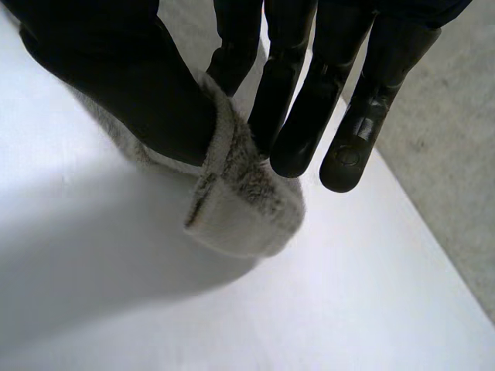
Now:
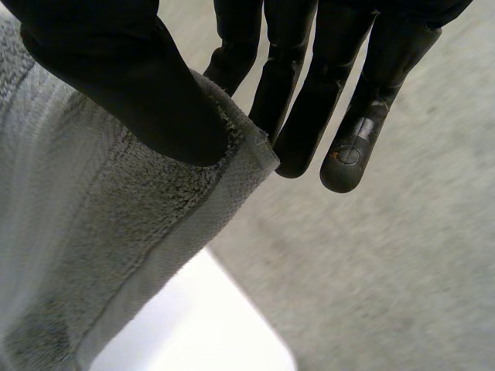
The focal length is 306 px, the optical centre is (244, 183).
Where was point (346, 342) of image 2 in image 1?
out of view
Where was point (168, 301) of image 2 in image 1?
[392, 242]
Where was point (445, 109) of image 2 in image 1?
out of view
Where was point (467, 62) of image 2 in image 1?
out of view
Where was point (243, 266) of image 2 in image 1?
[457, 226]
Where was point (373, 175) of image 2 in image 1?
out of view
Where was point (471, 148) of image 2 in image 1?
out of view
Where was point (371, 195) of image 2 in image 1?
out of view
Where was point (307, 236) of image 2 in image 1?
out of view
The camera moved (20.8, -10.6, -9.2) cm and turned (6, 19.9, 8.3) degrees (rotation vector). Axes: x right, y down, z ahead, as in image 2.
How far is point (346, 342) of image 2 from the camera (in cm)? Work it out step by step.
Same point in image 1: out of view, so can't triangulate
Estimated depth: about 72.5 cm
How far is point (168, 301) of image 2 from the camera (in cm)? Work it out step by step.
Same point in image 1: (392, 242)
Lens distortion: small
Without the rotation = (392, 242) rotated by (-6, -19.9, -8.3) degrees = (286, 255)
Parallax in x = 286 - 168 = 118 px
Pixels from centre = 286 - 244 = 42 px
Depth = (focal length * move right - pixels from centre * move ahead) / parallax = (306 * 20.8 - 42 * (-9.2)) / 118 = (6364.8 - (-386.4)) / 118 = 6751.2 / 118 = 57.2 cm
